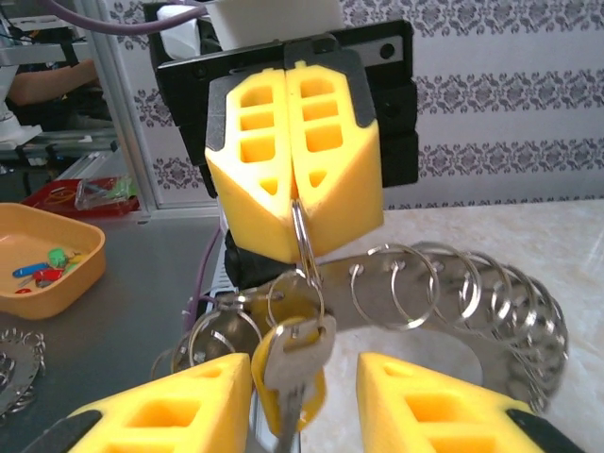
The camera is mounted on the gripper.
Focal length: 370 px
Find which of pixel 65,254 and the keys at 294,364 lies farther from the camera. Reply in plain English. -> When pixel 65,254 and the keys at 294,364 are compared by camera distance, the farther is pixel 65,254.
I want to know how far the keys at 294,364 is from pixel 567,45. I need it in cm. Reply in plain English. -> The keys at 294,364 and pixel 567,45 are 80.5 cm apart.
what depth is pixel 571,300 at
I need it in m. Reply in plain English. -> Seen from the camera, pixel 571,300 lies at a depth of 0.521 m.
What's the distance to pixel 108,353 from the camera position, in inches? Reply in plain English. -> Relative to the camera, pixel 108,353 sits at a depth of 18.6 in.
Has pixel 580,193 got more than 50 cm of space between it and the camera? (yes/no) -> yes
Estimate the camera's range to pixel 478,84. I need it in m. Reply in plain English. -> From where the picture was taken, pixel 478,84 is about 0.678 m away.
